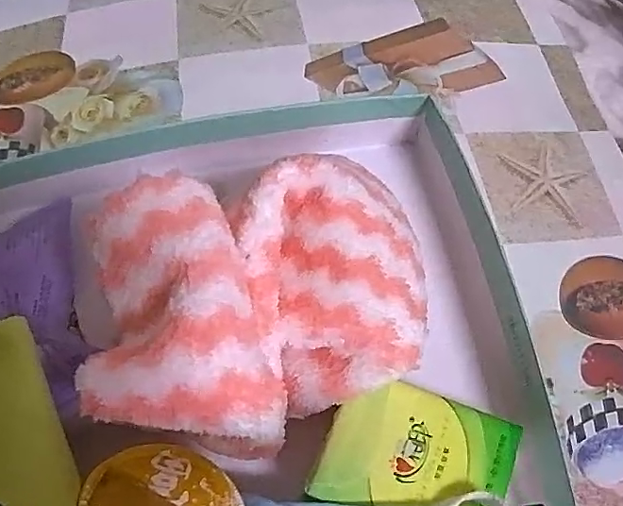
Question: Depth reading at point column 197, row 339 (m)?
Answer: 0.135

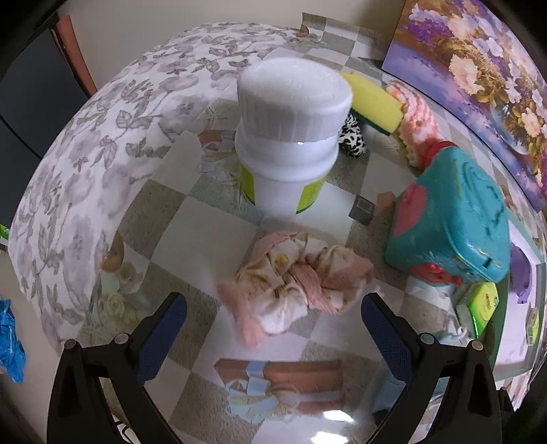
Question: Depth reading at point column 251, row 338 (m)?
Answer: 0.098

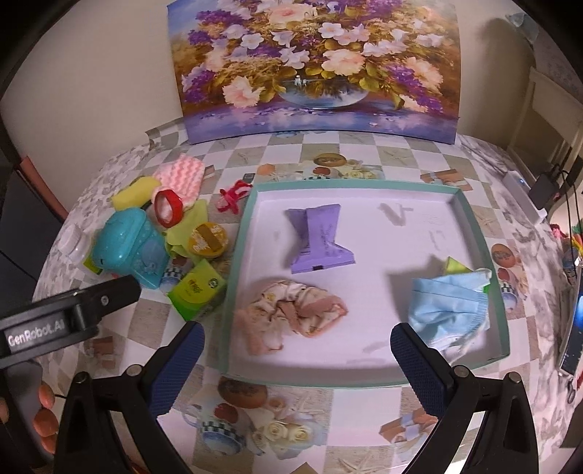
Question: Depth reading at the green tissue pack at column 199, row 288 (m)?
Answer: 0.223

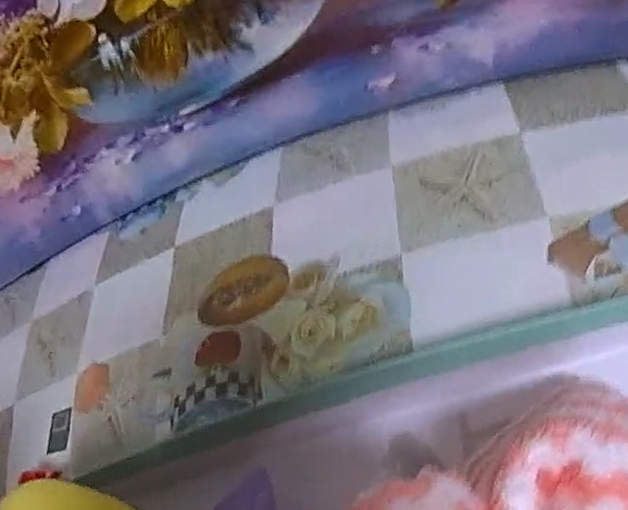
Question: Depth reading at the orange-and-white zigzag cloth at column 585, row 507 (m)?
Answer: 0.124

